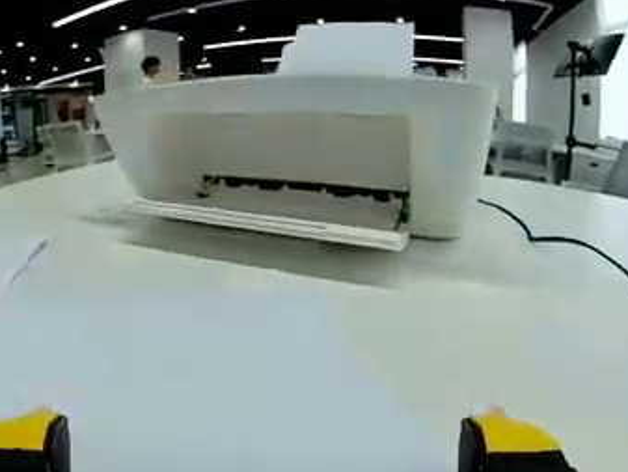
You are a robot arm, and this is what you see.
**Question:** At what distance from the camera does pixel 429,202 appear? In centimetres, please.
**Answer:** Somewhere near 35.1cm.

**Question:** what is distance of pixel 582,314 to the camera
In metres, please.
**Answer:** Depth: 0.225m.

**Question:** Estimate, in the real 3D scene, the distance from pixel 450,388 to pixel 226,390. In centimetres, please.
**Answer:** About 10.2cm.

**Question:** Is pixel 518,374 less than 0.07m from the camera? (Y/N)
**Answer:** N.

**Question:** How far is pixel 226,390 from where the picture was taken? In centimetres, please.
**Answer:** Around 16.0cm.

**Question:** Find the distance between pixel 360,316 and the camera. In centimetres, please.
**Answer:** Roughly 23.0cm.

